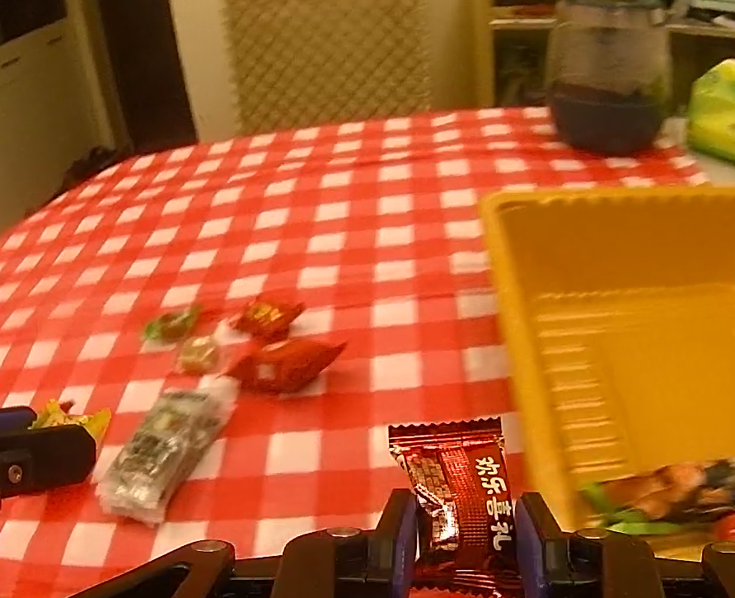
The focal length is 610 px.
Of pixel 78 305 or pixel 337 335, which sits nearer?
pixel 337 335

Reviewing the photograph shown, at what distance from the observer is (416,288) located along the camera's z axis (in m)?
0.42

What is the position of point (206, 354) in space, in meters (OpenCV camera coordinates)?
(-0.102, 0.033, 0.380)

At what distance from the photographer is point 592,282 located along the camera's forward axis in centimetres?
38.3

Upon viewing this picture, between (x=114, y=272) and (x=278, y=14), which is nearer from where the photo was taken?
(x=114, y=272)

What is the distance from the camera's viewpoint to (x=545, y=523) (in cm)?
10.5

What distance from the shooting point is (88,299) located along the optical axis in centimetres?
48.4

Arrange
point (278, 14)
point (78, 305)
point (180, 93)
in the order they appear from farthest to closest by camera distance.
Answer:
point (180, 93)
point (278, 14)
point (78, 305)

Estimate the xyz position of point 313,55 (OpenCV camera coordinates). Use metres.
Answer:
(-0.125, -0.507, 1.221)

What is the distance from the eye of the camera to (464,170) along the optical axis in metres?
0.57

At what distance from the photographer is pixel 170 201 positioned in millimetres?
619

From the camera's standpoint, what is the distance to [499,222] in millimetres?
349

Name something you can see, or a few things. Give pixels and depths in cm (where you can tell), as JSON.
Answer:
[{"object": "yellow candy", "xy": [59, 416]}, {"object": "orange tray", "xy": [633, 226], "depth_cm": 36.8}, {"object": "dark red candy", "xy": [464, 502], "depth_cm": 13.5}]

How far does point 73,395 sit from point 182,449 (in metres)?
0.13

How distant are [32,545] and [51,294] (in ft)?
0.92

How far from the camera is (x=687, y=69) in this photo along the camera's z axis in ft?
3.58

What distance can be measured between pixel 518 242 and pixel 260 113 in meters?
1.03

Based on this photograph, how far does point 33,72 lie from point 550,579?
121.80 inches
